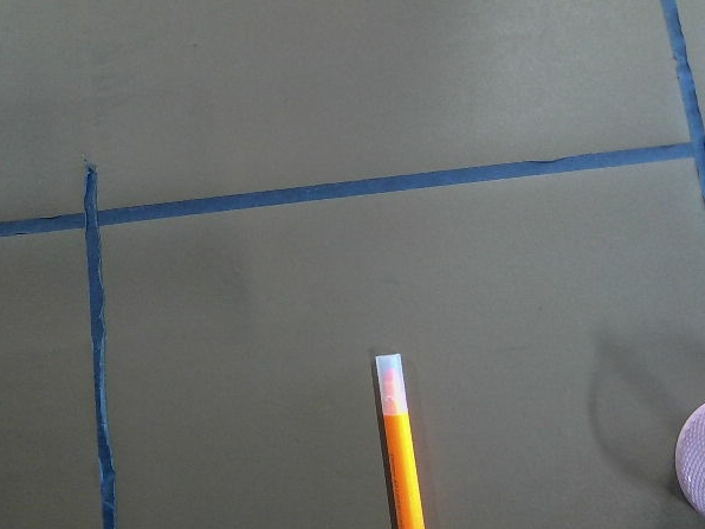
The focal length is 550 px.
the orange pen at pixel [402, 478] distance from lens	0.333 m
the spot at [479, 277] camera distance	0.354 m
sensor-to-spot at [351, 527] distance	0.335 m
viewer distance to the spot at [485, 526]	0.335 m
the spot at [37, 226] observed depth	0.359 m
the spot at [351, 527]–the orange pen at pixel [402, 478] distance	0.044 m
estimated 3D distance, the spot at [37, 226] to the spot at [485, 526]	0.343 m
